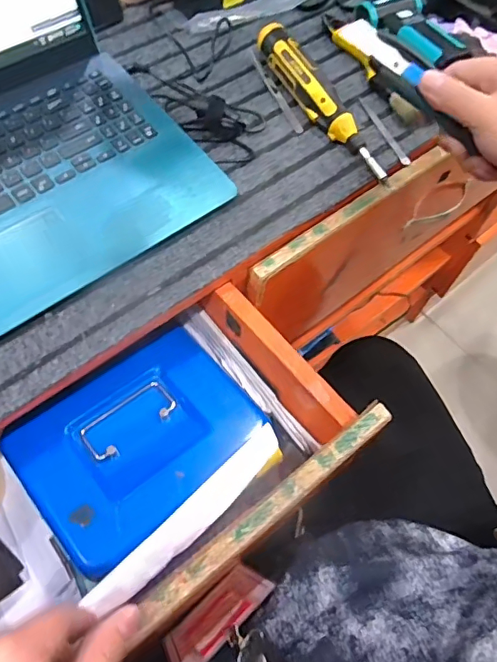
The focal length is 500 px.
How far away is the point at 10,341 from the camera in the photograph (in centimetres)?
40.0

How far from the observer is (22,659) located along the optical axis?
0.816 ft

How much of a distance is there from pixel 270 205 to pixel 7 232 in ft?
0.77

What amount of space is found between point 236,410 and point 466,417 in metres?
0.97

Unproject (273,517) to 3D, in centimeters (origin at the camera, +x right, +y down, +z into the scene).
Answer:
(1.7, 13.1, 35.1)

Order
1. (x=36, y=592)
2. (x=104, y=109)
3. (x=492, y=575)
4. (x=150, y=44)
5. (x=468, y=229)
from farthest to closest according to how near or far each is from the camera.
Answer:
(x=468, y=229), (x=150, y=44), (x=104, y=109), (x=36, y=592), (x=492, y=575)

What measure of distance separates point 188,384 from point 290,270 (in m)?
0.42

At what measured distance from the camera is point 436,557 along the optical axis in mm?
345

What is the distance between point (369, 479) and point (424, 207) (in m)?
0.35

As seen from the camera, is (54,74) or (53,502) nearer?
(53,502)

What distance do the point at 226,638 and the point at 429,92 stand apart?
444 mm

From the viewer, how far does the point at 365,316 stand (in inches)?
41.48

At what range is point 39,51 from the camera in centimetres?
50.7

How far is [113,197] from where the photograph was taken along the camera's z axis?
1.473 feet

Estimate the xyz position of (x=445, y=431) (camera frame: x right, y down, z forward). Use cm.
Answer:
(23.7, 12.0, 60.3)

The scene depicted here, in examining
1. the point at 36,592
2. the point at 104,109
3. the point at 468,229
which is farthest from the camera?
the point at 468,229

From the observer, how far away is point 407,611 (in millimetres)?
321

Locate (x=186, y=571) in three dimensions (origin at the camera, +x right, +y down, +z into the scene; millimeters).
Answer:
(-41, 160, 331)

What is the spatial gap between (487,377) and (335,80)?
95.7cm

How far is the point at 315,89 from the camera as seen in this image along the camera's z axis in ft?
1.70

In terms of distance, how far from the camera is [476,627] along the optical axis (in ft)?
0.88

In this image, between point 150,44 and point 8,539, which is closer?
point 8,539

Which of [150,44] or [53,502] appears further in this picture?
[150,44]
